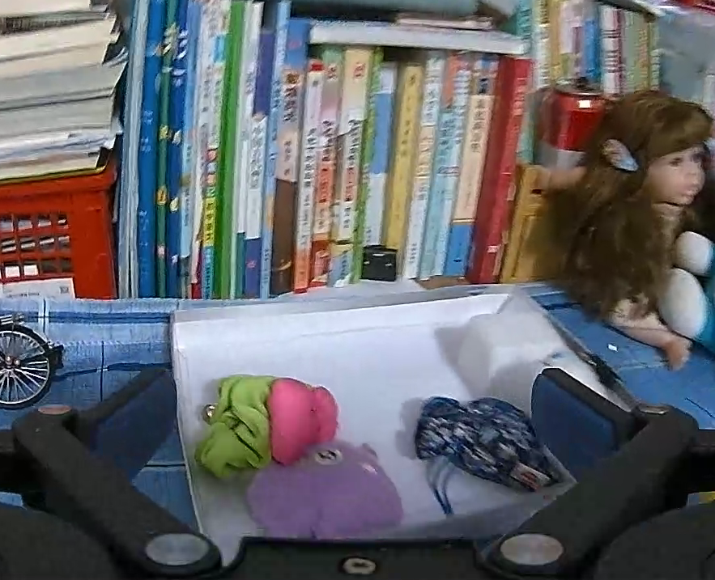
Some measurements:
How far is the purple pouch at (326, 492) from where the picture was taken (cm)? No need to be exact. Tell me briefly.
Depth: 30 cm.
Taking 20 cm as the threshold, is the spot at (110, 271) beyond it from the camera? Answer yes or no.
yes
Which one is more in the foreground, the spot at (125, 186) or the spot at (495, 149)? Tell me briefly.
The nearer one is the spot at (125, 186).
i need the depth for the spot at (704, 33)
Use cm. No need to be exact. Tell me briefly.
Approximately 54 cm.
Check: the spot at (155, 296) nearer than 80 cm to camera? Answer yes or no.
yes
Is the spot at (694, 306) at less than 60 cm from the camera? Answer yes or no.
yes
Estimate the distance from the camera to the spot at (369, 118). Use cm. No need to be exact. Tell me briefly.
I'd say 50 cm.
